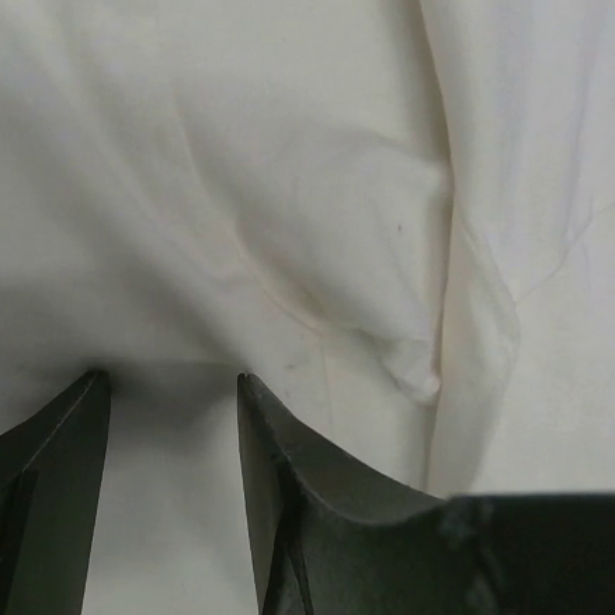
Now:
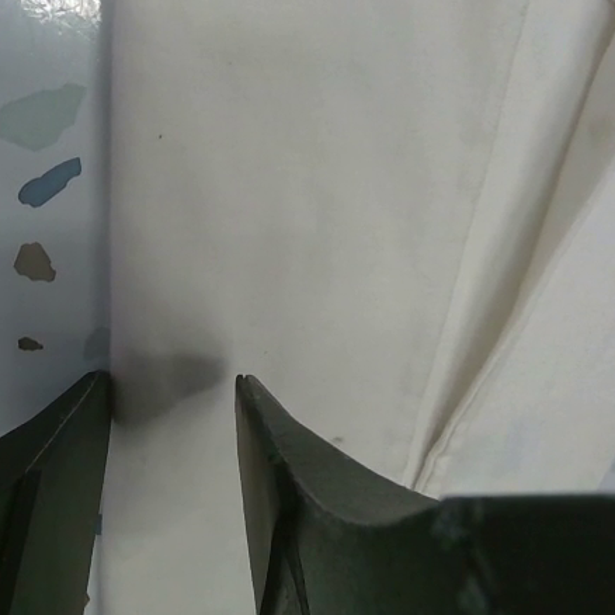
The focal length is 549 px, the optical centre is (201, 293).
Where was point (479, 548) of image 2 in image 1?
on the gripper
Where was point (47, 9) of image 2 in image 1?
out of view
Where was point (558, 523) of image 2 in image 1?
on the gripper
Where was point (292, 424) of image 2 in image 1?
on the gripper
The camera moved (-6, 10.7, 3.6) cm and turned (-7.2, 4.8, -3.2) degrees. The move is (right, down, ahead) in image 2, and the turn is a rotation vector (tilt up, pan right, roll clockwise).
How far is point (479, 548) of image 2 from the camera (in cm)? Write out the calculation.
Same point in image 1: it moves with the camera, so can't triangulate
Estimated depth ≈ 3.2 cm
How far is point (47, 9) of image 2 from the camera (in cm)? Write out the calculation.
Same point in image 1: out of view, so can't triangulate
Estimated depth ≈ 11.2 cm
